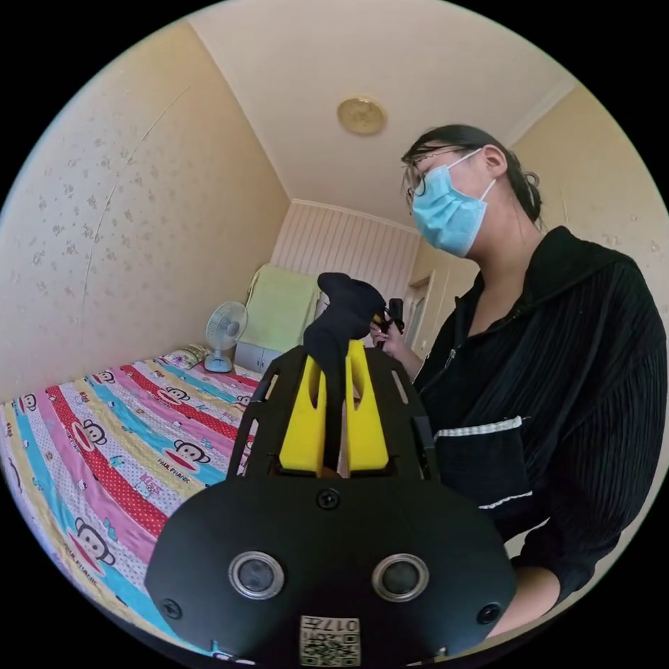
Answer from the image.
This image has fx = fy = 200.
<question>Which would the camera see as farther away: the spot at 248,186 or the spot at 170,261?</question>
<answer>The spot at 248,186, it's more distant.</answer>
<question>What is the distance between the spot at 170,261 and the spot at 248,186, measured point to point? Answer in meters.</question>
<answer>About 1.25 m, straight-line.</answer>
<question>Compute the norm of the vector from the spot at 255,210 to the spot at 299,324. Answer in meters.</question>
<answer>Approximately 1.64 m.</answer>
<question>what is distance of the spot at 202,298 to the camera
Answer in meters.</question>
<answer>Its depth is about 1.85 m.</answer>
<question>I'd like to know the distance between the spot at 202,298 and the spot at 342,261. Answer in meters.</question>
<answer>The distance is about 2.15 m.</answer>
<question>I want to know how far the spot at 255,210 is from the camera. Answer in meters.</question>
<answer>It's roughly 2.16 m from the lens.</answer>
